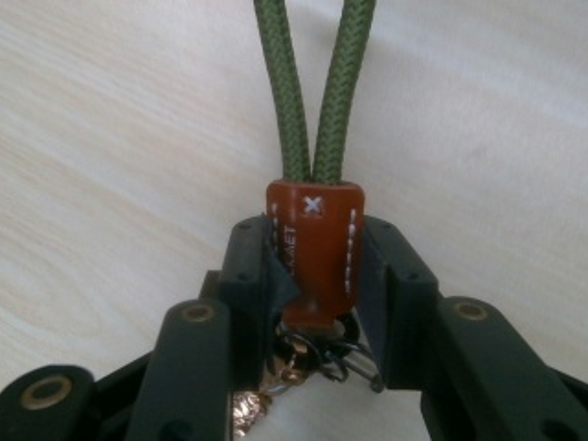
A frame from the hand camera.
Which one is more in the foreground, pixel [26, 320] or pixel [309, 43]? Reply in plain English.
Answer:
Pixel [309, 43], I think.
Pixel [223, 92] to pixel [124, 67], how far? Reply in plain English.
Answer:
Estimated: 3.6 centimeters.
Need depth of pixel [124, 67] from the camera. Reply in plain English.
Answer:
Approximately 13.0 centimeters.
